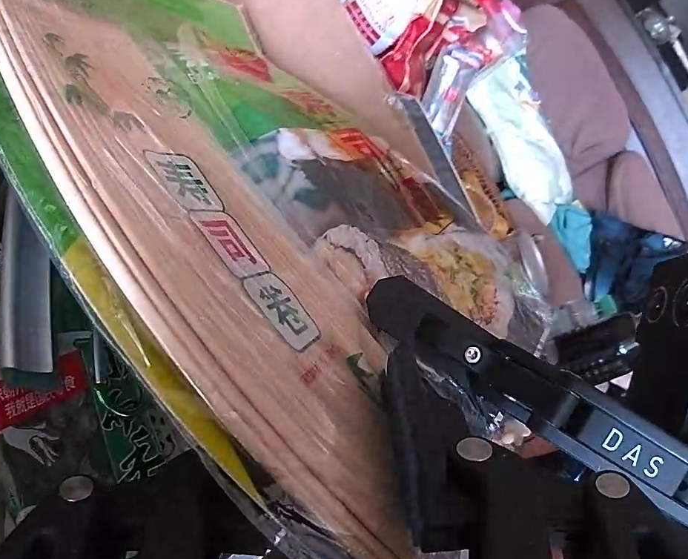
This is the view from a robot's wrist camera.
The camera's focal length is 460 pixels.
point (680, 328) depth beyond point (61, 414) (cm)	4.9
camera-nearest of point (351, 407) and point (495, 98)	point (351, 407)
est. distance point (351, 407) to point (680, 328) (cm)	15.2
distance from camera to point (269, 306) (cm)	10.9
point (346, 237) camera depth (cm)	16.5
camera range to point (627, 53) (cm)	142.8
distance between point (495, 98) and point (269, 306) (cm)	134.4
